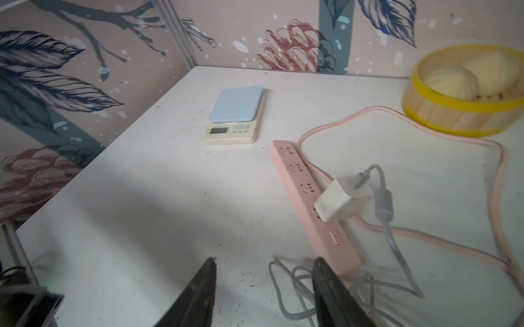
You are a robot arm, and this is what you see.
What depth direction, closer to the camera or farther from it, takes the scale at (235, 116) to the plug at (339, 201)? closer
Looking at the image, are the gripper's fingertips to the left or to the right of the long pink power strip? left
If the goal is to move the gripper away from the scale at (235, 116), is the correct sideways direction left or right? right
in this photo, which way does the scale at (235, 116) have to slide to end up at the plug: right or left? right
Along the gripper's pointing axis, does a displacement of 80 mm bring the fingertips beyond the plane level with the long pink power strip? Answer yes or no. no
